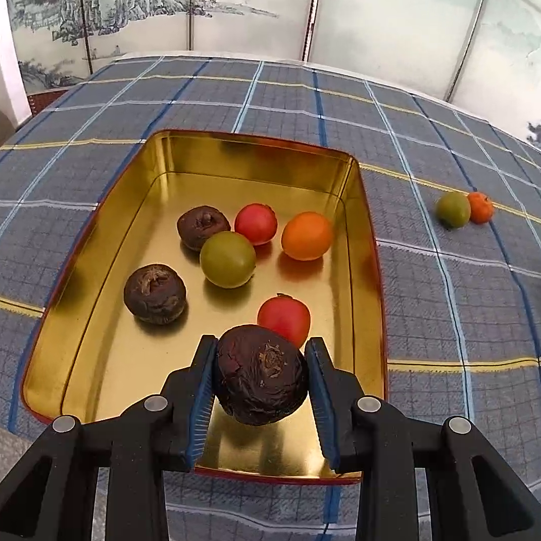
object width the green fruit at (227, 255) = 3.5 centimetres
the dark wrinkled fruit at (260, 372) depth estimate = 9.9 centimetres
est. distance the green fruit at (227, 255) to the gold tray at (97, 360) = 10.7 centimetres
